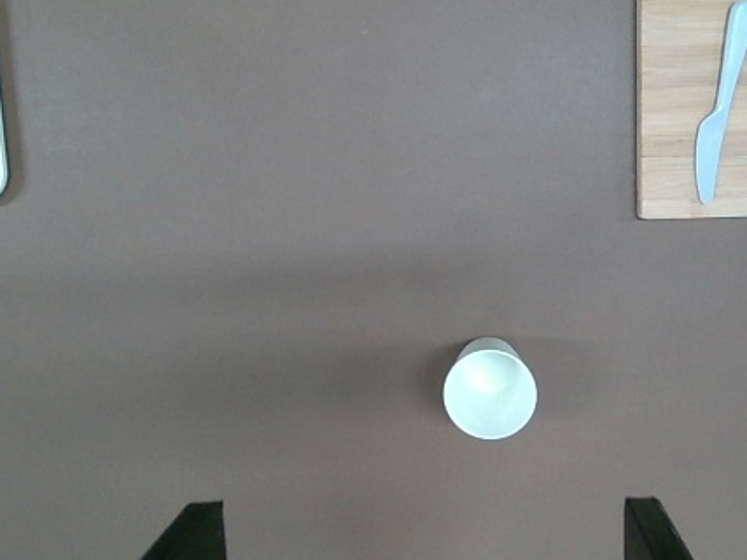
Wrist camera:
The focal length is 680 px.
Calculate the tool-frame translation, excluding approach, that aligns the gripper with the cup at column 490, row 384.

The in-plane displacement from the gripper axis to the cup at column 490, row 384 amounts to 33 mm to the right and 91 mm down.

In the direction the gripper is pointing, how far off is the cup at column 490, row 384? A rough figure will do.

407 mm forward.

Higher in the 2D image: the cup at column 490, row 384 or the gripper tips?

In the 2D image, the cup at column 490, row 384 appears higher than the gripper tips.

